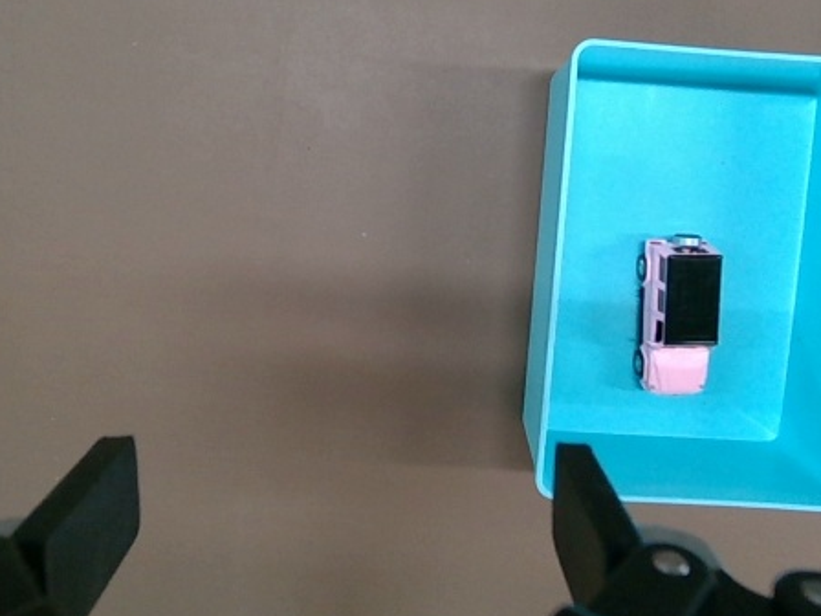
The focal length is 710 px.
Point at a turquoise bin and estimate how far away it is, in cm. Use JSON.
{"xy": [774, 154], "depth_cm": 58.4}
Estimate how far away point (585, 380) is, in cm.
59.4
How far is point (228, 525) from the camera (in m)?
0.597
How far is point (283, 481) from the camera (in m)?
0.595
